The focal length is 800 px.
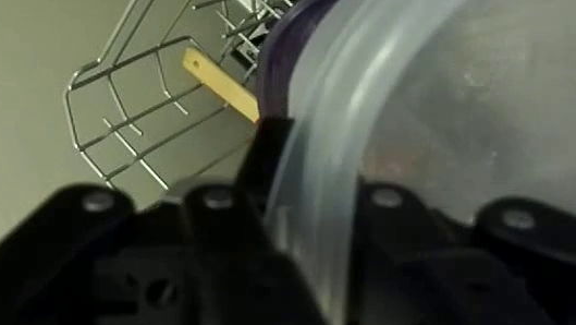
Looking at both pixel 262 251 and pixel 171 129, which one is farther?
pixel 171 129

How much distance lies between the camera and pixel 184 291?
11.9 centimetres

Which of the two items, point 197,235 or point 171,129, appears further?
point 171,129

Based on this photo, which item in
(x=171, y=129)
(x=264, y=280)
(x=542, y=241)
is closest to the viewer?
(x=264, y=280)

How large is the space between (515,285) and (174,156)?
674 mm

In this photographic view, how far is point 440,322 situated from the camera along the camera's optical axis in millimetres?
104

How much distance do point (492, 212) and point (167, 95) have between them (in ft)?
2.30

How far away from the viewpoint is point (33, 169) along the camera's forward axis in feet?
2.52

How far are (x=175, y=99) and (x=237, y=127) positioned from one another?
0.07 m

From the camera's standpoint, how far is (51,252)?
0.11 metres

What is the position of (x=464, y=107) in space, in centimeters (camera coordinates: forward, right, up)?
(18.0, 3.7, 1.2)

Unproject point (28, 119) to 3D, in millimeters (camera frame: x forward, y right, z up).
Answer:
(808, -271, 44)

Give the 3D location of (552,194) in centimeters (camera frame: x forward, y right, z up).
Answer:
(19.8, 5.9, -0.7)

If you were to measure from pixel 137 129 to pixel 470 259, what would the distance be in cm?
69.4

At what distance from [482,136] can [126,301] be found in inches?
4.01

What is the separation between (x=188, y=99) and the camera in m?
0.82

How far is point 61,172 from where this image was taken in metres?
0.79

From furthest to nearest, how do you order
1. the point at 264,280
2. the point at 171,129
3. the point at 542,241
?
the point at 171,129 > the point at 542,241 > the point at 264,280

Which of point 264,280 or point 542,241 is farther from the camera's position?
point 542,241

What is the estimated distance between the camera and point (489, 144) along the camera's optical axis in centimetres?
18.5

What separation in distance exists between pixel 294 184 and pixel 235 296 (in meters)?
0.05

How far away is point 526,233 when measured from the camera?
0.419 ft

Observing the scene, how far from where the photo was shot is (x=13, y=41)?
2.886 ft
